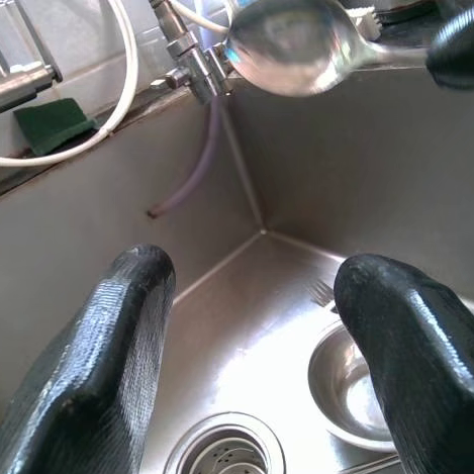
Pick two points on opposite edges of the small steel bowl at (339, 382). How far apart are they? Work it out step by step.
Actual size ≈ 9.5 cm
Edges: (324, 336), (361, 447)
Apparent size = sqrt((361 - 324)^2 + (447 - 336)^2) = 117 px
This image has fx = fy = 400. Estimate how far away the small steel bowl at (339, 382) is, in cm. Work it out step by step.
Depth = focal length * actual size / apparent size = 400 * 9.5 / 117 = 32.5 cm
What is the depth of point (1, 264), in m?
0.37
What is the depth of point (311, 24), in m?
0.17
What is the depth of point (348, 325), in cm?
10.2
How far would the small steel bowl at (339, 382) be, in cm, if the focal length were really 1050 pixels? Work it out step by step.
Depth = focal length * actual size / apparent size = 1050 * 9.5 / 117 = 85.3 cm
